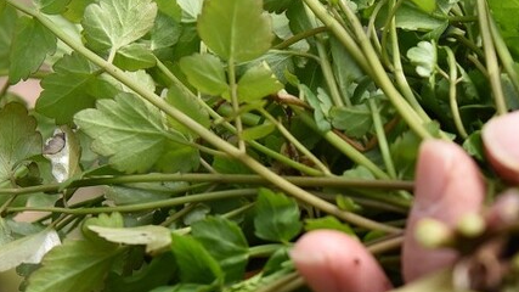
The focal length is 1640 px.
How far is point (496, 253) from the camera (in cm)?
34.2
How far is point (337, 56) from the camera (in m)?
0.422
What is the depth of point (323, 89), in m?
0.423
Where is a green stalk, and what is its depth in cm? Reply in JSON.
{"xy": [193, 124], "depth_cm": 39.0}
